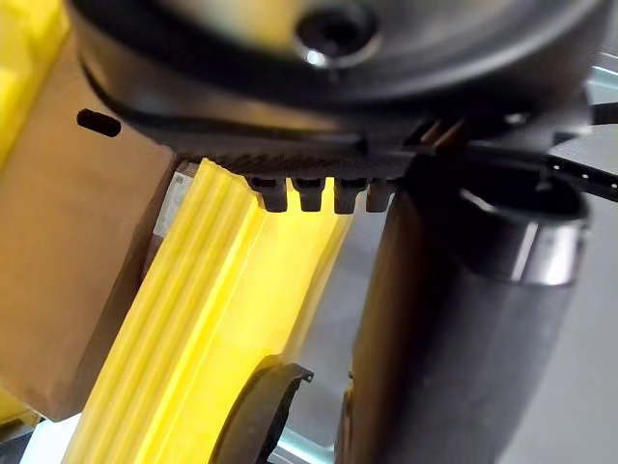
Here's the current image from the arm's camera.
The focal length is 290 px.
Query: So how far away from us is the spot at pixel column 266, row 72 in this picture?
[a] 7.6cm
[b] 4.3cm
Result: [b]
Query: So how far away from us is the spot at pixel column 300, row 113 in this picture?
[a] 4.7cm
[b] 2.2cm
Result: [a]
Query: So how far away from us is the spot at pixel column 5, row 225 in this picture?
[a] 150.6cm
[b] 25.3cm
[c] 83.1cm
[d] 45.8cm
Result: [d]
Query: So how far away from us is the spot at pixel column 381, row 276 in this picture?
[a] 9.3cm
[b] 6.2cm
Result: [b]
